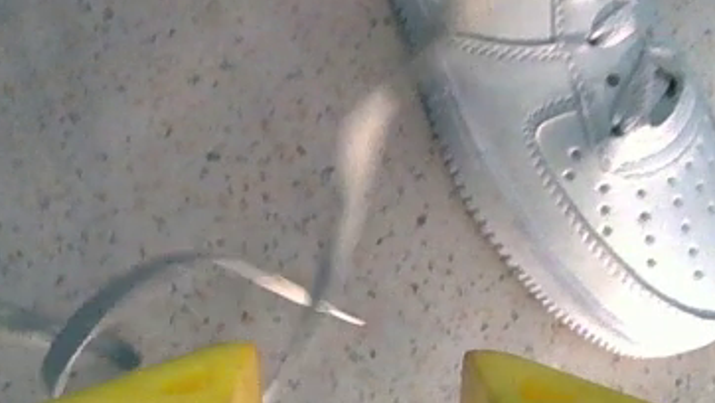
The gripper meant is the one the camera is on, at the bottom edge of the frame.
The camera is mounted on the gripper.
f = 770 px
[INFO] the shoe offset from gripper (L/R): 66 mm right.
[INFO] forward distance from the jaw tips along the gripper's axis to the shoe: 125 mm.
